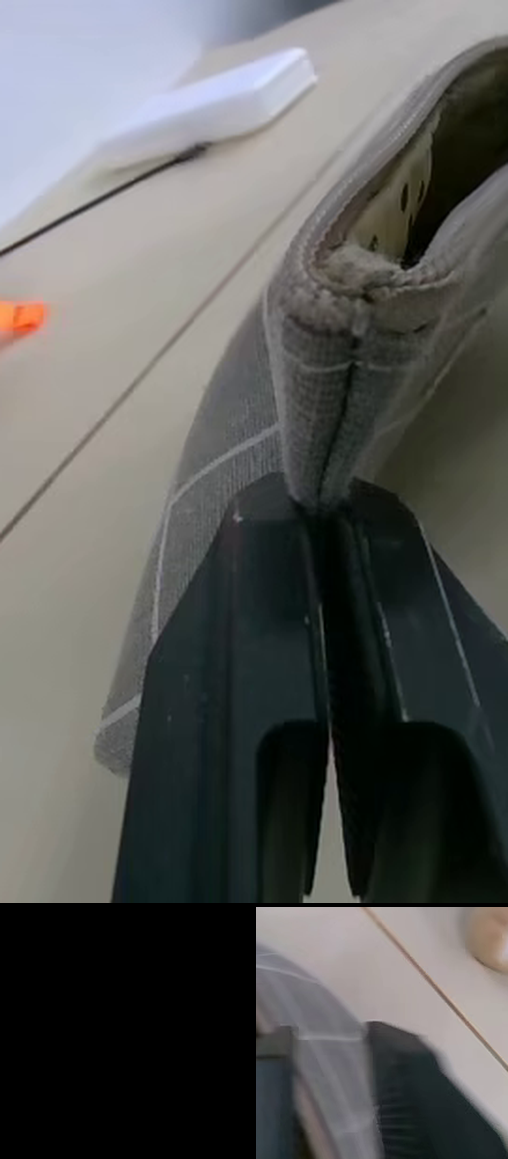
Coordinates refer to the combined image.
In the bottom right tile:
What distance is the surface at (269,1128) from the camera at? Answer in centimeters. Just the number. 6.5
So which is further, the surface at (426,1093) or the surface at (374,946)? surface at (374,946)
how far away is the surface at (448,1113) from the camera in this shot
Answer in centimeters. Just the number. 7.2
Where along the depth axis is the surface at (289,1138), counting from the camera? Answer in centimeters. Just the number. 6.5
How far back from the lens is the surface at (439,1002)? Answer in centimeters. Just the number. 36.9
Guess how far the surface at (418,972) is from the lens. Answer in centimeters. Just the number. 39.1
